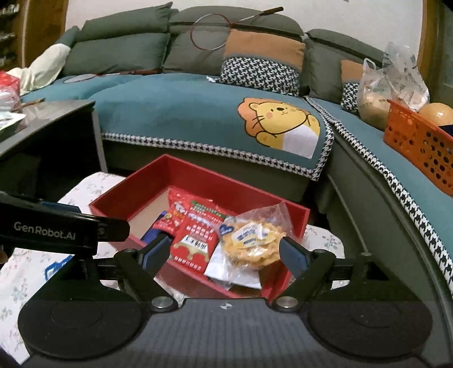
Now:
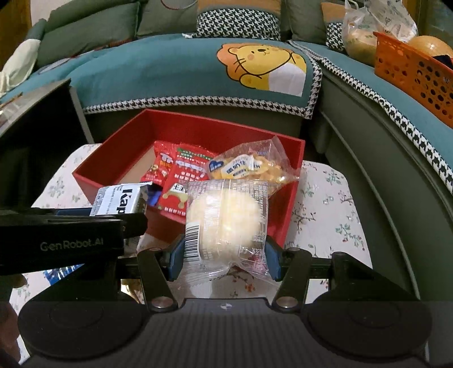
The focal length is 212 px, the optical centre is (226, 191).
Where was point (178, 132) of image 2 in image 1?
[192, 182]
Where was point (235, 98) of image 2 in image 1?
[249, 153]
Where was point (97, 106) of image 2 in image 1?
[115, 135]
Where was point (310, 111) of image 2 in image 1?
[317, 173]
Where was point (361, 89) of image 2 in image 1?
[369, 158]
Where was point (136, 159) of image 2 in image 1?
[149, 201]
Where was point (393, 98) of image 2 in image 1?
[397, 170]
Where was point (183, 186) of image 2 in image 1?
[194, 239]
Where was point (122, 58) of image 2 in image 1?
[147, 93]
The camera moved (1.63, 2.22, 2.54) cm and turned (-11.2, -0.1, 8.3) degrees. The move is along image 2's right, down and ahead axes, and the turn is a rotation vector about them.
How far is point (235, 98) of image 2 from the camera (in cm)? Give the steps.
In image 1: (249, 153)
Lens distortion: too large to triangulate
Depth by eye ≈ 51.1 cm
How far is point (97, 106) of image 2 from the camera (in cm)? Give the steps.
In image 1: (115, 135)
Lens distortion: too large to triangulate
Depth by eye ≈ 50.7 cm
